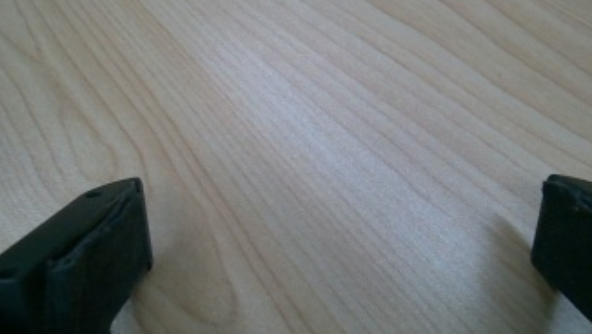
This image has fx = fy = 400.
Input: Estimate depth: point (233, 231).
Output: About 9.9 cm from the camera.
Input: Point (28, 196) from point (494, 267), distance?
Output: 12.0 cm or so.
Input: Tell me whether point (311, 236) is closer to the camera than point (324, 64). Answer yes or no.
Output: Yes.
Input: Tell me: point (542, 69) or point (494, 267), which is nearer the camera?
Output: That would be point (494, 267).
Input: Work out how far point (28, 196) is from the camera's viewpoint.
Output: Estimated at 10.5 cm.
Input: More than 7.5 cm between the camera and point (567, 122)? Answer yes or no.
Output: Yes.
